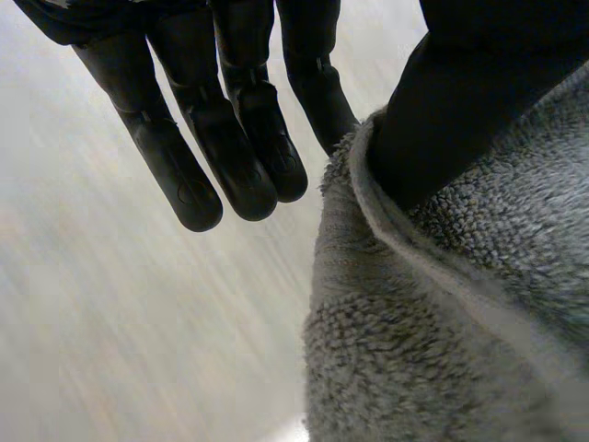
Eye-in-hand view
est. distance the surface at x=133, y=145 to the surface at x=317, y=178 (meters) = 0.281
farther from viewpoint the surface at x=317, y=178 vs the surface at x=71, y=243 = surface at x=317, y=178
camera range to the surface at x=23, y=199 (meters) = 0.473
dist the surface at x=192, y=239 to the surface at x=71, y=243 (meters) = 0.157
